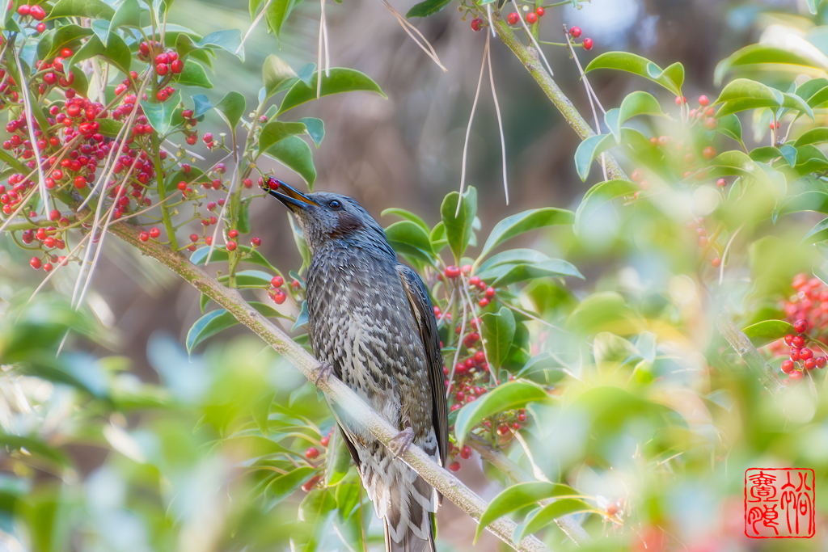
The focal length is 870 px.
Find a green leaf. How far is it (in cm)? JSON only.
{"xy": [329, 87], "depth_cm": 52.7}
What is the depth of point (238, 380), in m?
0.275
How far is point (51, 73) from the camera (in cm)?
46.9
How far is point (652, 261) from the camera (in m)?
0.314
